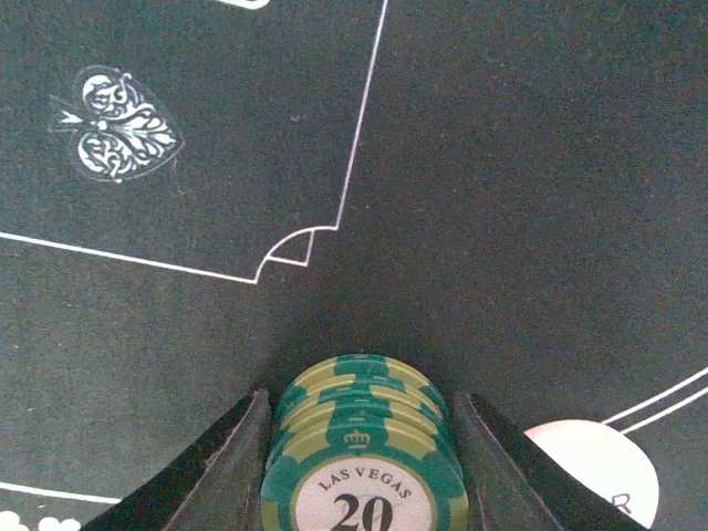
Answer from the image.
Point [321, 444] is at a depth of 7.4 cm.
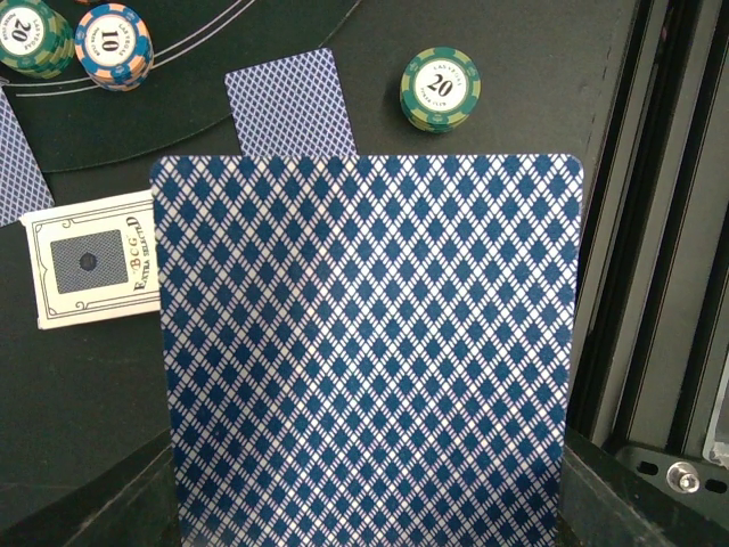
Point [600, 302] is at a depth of 25.0 cm.
